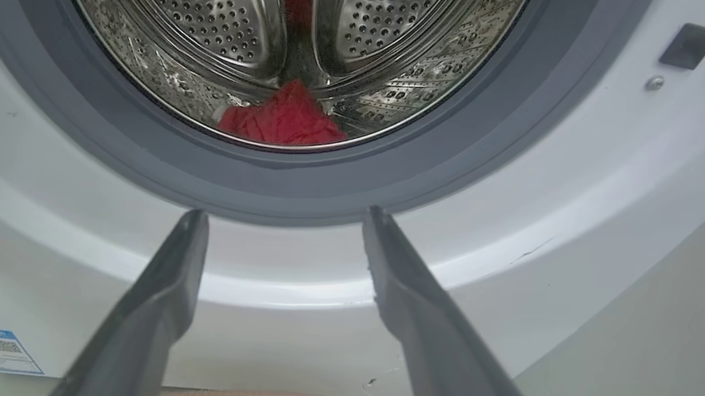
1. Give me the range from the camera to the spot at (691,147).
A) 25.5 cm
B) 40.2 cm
A) 25.5 cm
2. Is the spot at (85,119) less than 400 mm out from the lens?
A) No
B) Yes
B) Yes
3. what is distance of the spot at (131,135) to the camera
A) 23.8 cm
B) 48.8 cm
A) 23.8 cm
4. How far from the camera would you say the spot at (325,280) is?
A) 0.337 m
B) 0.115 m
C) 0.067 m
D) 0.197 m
A) 0.337 m
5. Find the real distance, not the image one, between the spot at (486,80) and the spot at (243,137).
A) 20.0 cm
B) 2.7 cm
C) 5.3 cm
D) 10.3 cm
A) 20.0 cm
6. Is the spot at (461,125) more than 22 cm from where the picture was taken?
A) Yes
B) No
A) Yes
